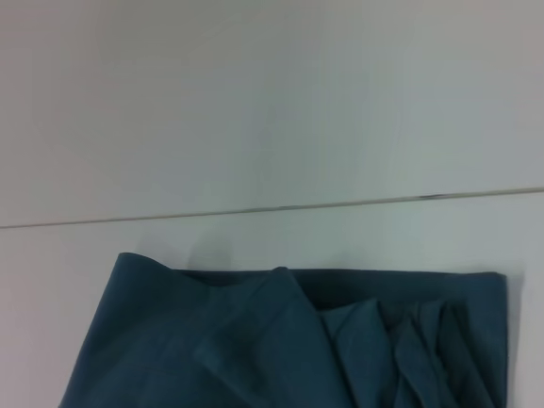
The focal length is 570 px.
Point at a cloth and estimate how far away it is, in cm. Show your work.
Location: (279, 360)
Edge pixels: (80, 352), (506, 352)
Apparent span = 506 - 80 = 426 px
Physical span ≈ 24.9 cm
Depth = focal length × physical span / apparent span = 570 × 24.9 / 426 = 33.3 cm
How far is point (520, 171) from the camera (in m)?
0.366
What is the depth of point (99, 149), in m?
0.577
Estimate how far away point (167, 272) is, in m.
0.402
